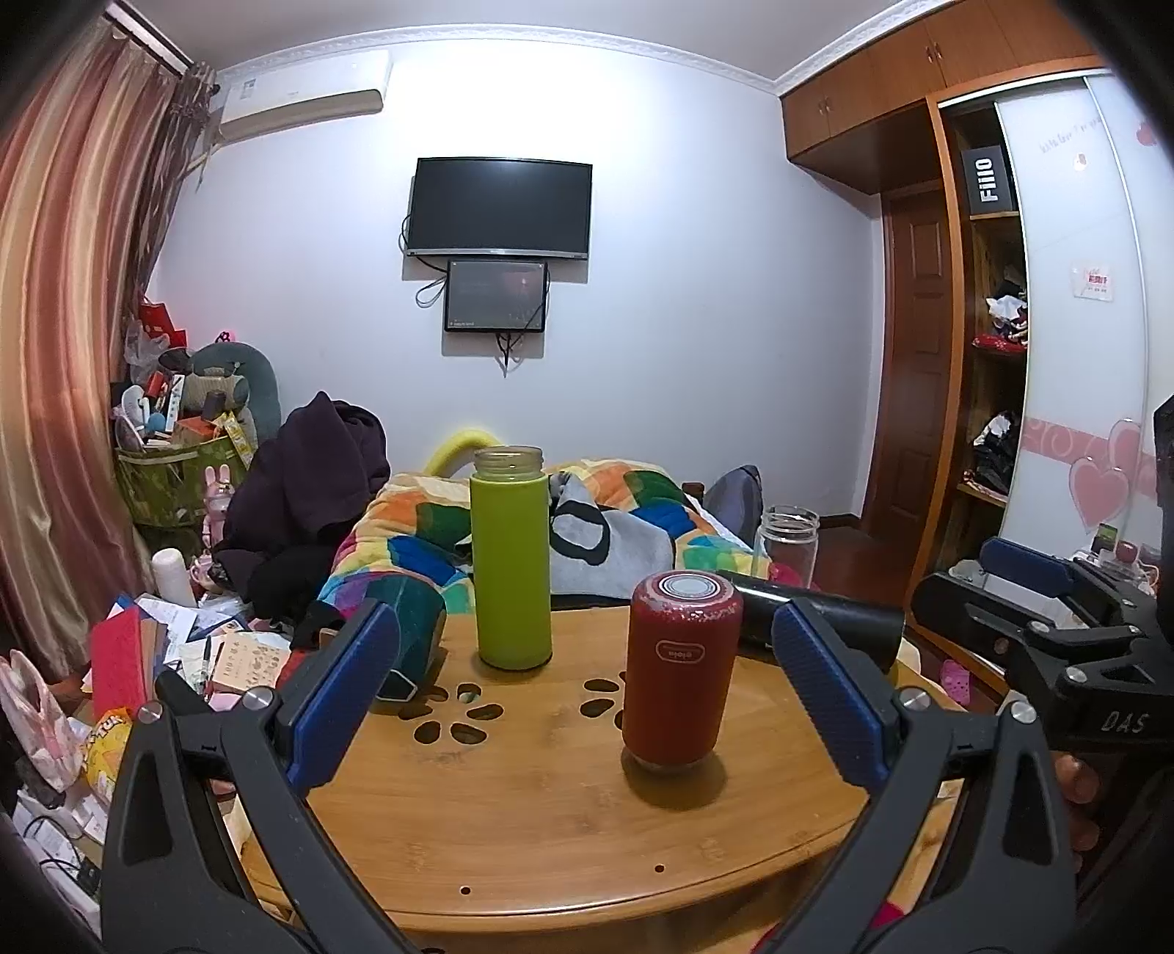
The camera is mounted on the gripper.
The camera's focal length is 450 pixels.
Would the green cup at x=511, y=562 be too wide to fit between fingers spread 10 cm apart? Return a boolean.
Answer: False
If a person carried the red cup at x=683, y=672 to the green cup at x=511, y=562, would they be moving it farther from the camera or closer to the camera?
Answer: farther
